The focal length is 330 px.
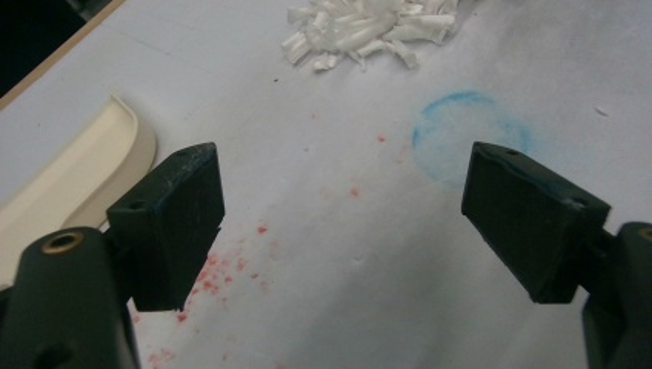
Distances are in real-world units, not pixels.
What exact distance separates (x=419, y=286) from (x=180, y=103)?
19.1 cm

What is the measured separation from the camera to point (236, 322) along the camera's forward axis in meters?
0.135

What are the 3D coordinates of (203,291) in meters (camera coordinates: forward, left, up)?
(0.147, 0.054, -0.047)

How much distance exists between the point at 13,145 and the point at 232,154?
0.759ft

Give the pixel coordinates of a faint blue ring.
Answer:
(469, 139)

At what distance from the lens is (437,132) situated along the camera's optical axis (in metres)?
0.147

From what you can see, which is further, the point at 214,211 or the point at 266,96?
the point at 266,96

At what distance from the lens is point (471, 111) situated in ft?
0.481

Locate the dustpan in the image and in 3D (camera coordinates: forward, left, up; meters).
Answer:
(85, 177), at (0.216, 0.157, 0.005)

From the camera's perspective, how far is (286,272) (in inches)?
5.45

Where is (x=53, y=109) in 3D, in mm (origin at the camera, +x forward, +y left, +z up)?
(285, 235, 65)

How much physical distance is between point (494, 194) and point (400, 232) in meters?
0.048

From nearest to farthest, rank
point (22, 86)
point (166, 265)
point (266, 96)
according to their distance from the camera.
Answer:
point (166, 265) < point (266, 96) < point (22, 86)

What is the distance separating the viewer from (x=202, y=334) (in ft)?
0.451

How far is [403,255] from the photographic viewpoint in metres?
0.126

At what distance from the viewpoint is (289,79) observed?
19.9 centimetres

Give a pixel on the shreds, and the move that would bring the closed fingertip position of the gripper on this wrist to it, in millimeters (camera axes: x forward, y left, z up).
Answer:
(369, 26), offset (79, -20, 84)

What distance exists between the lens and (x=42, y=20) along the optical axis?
1.264 meters

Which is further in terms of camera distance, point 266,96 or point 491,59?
point 266,96

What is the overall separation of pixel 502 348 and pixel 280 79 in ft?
0.564
